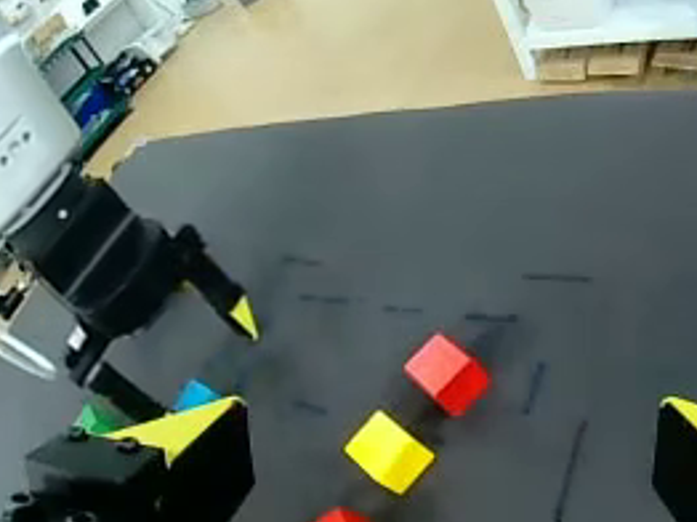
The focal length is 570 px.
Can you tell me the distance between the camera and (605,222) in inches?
13.01

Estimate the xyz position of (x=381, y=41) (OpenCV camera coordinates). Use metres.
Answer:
(0.128, -1.012, 2.465)

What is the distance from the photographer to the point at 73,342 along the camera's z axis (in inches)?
13.12

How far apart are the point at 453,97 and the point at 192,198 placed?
1425 mm

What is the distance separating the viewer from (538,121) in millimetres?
424

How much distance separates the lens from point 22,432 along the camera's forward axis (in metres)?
0.561

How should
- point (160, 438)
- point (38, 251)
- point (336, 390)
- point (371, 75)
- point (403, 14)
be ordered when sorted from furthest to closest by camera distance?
point (403, 14)
point (371, 75)
point (336, 390)
point (38, 251)
point (160, 438)

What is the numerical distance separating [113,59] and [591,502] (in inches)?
202.66

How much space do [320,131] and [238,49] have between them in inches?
128.14

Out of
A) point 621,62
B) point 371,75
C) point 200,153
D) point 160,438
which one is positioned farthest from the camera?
point 371,75

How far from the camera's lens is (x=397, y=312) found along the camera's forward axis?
0.380 m

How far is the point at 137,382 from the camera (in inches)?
19.45

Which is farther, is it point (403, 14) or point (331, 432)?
point (403, 14)

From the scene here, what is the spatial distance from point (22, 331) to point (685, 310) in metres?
0.804

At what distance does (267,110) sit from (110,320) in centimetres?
242.9

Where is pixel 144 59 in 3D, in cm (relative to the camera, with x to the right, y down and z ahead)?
(-178.1, -161.3, 431.5)

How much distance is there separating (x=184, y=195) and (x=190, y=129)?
253.6 centimetres

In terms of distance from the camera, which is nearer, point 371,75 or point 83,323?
point 83,323

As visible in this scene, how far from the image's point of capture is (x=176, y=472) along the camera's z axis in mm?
84

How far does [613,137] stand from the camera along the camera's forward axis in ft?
1.215

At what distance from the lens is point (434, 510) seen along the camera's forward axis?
0.918 ft

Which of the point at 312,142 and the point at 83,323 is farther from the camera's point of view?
the point at 312,142

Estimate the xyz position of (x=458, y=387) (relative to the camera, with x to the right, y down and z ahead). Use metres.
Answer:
(0.058, 0.069, 0.296)
